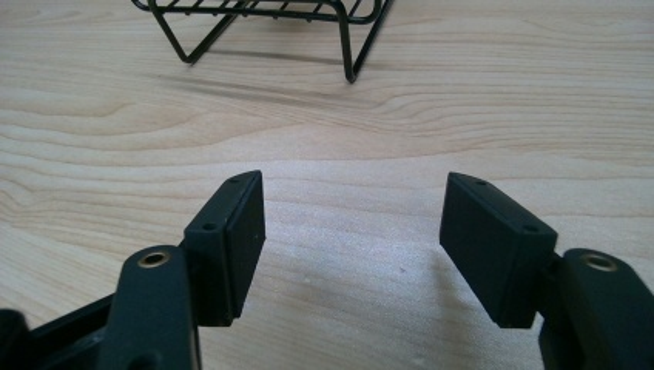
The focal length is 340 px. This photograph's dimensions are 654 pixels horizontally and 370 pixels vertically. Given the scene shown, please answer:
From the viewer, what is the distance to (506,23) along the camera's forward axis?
7.25 inches

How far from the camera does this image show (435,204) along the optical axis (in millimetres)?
128

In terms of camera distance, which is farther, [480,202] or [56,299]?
[56,299]

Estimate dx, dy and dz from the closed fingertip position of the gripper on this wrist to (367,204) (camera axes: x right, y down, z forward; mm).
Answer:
(7, 1, 20)

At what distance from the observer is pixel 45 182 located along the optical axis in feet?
0.556

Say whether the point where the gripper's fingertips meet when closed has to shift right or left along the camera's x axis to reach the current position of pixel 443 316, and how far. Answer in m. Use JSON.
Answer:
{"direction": "right", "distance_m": 0.028}

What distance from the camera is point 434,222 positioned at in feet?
0.406

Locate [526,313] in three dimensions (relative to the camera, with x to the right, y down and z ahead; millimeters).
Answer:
(44, 29, 74)

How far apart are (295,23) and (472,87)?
12.2 cm

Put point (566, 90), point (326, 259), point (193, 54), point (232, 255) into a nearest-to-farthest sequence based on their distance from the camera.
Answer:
1. point (232, 255)
2. point (326, 259)
3. point (566, 90)
4. point (193, 54)

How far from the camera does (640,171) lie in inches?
4.81

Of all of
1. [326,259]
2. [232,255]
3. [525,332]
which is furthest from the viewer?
[326,259]

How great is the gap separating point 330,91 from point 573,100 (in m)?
0.110

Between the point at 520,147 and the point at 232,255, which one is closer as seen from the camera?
the point at 232,255

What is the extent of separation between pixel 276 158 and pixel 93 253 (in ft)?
0.285

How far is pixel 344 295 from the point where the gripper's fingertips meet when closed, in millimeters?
31

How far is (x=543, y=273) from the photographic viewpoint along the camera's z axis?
0.070 m

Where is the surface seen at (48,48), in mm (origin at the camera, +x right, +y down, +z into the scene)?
(-214, -105, 256)

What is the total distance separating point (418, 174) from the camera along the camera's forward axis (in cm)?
13.6

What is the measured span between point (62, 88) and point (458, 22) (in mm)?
253

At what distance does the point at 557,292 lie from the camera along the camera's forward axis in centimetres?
6.6

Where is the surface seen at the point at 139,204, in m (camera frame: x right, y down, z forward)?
(-0.085, 0.009, 0.151)

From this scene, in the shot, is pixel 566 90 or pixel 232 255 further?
pixel 566 90

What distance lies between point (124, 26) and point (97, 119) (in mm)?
108

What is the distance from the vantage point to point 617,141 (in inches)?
5.16

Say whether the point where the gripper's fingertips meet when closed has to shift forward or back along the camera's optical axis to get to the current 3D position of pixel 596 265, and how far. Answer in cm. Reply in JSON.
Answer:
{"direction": "back", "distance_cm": 4.8}
